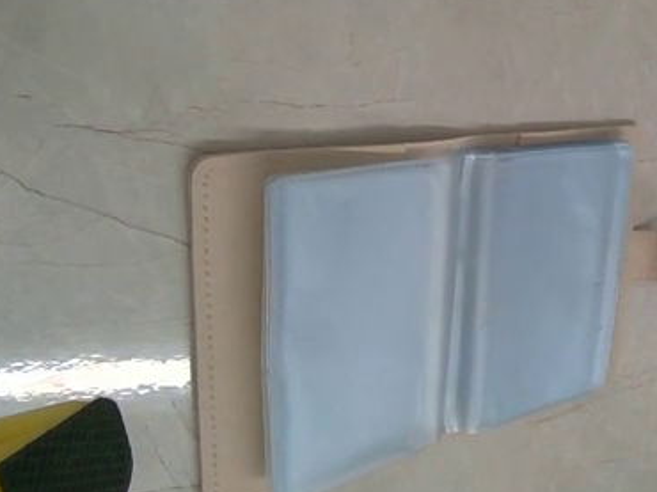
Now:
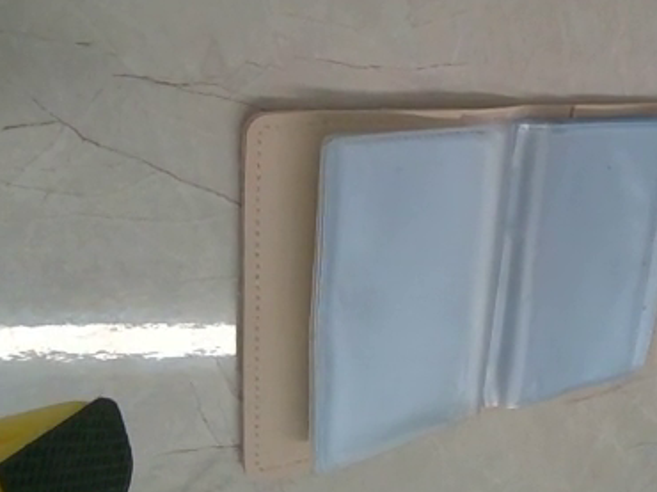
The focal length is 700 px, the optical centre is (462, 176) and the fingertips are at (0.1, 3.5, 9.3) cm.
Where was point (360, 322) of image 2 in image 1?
[313, 355]
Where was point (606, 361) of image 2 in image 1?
[566, 381]
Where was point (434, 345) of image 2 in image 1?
[390, 375]
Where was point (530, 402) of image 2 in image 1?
[490, 426]
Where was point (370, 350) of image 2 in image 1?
[325, 383]
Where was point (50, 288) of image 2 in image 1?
out of view
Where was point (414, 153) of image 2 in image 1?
[360, 188]
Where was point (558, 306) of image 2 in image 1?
[514, 330]
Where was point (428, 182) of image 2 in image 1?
[376, 215]
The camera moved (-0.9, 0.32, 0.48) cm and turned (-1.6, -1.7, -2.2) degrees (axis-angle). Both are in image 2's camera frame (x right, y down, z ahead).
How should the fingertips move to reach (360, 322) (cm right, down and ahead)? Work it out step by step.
In image 1: (313, 355)
Lens distortion: small
With the camera's turn undone = (313, 355) rotated by (1.6, 1.7, 2.2) degrees = (329, 328)
Shift in x = 329 - 360 = -31 px
Pixels from centre = 329 - 462 = -133 px
Depth = (focal length * move right - pixels from centre * move ahead) / shift = (700 * (-0.9) - (-133) * 0.48) / (-31) = (-630 - (-63.84)) / (-31) = -566.16 / (-31) = 18.3 cm
Right of the camera = (x - centre x) * depth / focal length = (360 - 462) * 18.3 / 700 = -2.7 cm
Down from the camera = (y - centre y) * depth / focal length = (322 - 176) * 18.3 / 700 = 3.8 cm
From the fingertips = (right, down, depth) - fingertips = (-2.7, 3.8, 18.3) - (0.1, 3.5, 9.3) = (-2.8, 0.3, 9.0) cm
If I closed now, would that point be between the fingertips? no
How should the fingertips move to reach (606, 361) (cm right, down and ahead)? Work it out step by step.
In image 1: (566, 381)
Lens distortion: small
With the camera's turn undone = (566, 381) rotated by (1.6, 1.7, 2.2) degrees = (579, 365)
Shift in x = 579 - 606 = -27 px
Pixels from centre = 579 - 462 = 117 px
Depth = (focal length * move right - pixels from centre * move ahead) / shift = (700 * (-0.9) - 117 * 0.48) / (-27) = (-630 - 56.16) / (-27) = -686.16 / (-27) = 25.4 cm
Right of the camera = (x - centre x) * depth / focal length = (606 - 462) * 25.4 / 700 = 5.2 cm
Down from the camera = (y - centre y) * depth / focal length = (361 - 176) * 25.4 / 700 = 6.7 cm
From the fingertips = (right, down, depth) - fingertips = (5.2, 6.7, 25.4) - (0.1, 3.5, 9.3) = (5.1, 3.2, 16.1) cm
If I closed now, would that point be between the fingertips? no
